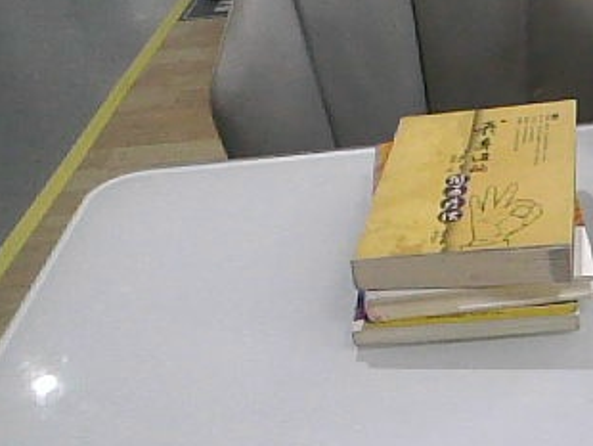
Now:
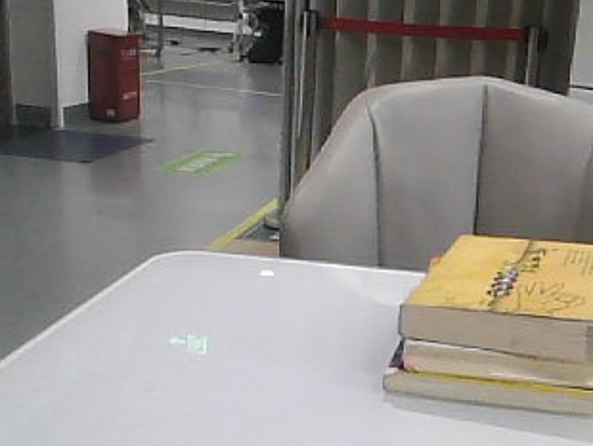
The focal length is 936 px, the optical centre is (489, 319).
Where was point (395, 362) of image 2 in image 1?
[359, 314]
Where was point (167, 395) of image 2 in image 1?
[141, 404]
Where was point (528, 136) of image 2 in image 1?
out of view
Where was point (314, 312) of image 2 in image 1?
[269, 240]
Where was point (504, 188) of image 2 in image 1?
out of view
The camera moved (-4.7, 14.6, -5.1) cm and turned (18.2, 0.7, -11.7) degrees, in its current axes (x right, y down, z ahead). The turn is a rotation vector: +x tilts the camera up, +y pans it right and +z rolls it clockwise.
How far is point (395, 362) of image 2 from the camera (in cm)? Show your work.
In image 1: (359, 314)
Lens distortion: small
Corrected for the turn = (359, 314) rotated by (-18.2, -0.7, 11.7) degrees = (314, 590)
Disparity in y = 590 − 362 = 228 px
Pixels from centre = 590 − 319 = 271 px
Depth = (focal length × move down − pixels from centre × move ahead) / disparity = (936 × 14.6 − 271 × (-5.1)) / 228 = (13665.6 − (-1382.1)) / 228 = 15047.7 / 228 = 66.0 cm
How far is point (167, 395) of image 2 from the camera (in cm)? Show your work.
In image 1: (141, 404)
Lens distortion: small
Corrected for the turn = (141, 404) rotated by (-18.2, -0.7, 11.7) degrees = (60, 640)
Disparity in y = 640 − 395 = 245 px
Pixels from centre = 640 − 319 = 321 px
Depth = (focal length × move down − pixels from centre × move ahead) / disparity = (936 × 14.6 − 321 × (-5.1)) / 245 = (13665.6 − (-1637.1)) / 245 = 15302.7 / 245 = 62.5 cm
